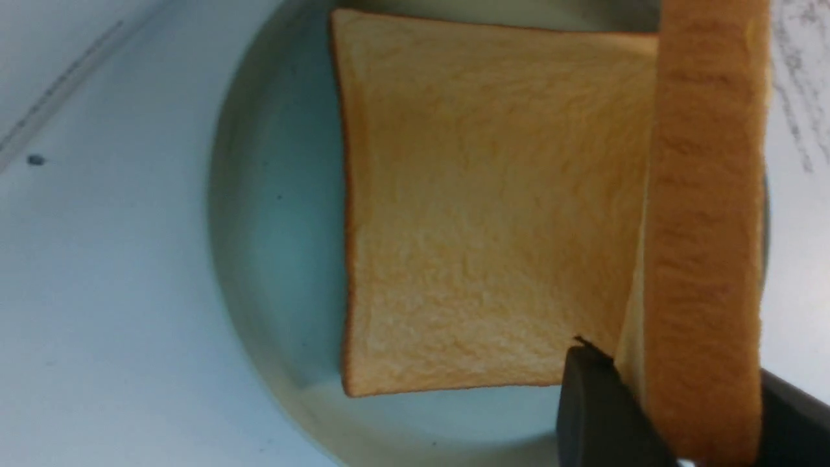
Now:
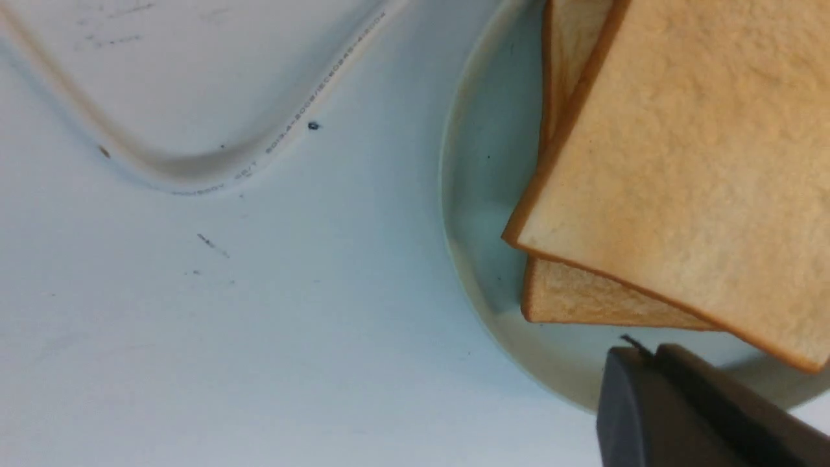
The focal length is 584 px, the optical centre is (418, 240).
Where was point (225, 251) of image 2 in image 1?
out of view
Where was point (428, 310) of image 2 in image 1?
[218, 397]
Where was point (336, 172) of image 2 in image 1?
[71, 223]
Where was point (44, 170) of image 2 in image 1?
out of view
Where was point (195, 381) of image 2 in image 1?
out of view
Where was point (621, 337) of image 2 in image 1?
[460, 400]
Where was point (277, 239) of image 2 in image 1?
out of view
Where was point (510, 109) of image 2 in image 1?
[307, 134]
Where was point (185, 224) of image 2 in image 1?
out of view
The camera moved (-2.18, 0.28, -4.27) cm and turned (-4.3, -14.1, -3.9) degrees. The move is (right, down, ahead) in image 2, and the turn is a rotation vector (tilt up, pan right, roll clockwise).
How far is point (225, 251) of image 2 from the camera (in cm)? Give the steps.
Match in image 1: out of view, so can't triangulate
Estimated depth ≈ 23.0 cm
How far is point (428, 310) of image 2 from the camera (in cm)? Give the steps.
Match in image 1: (218, 397)
Lens distortion: small
Without the rotation = (218, 397) rotated by (4.3, 14.1, 3.9) degrees = (363, 336)
Parallax in x = 363 - 428 = -65 px
Pixels from centre = 363 - 418 = -55 px
Depth = (focal length · move right - pixels from centre · move ahead) / parallax = (584 · (-2.18) - (-55) · (-4.27)) / (-65) = (-1273.12 - 234.85) / (-65) = -1507.97 / (-65) = 23.2 cm
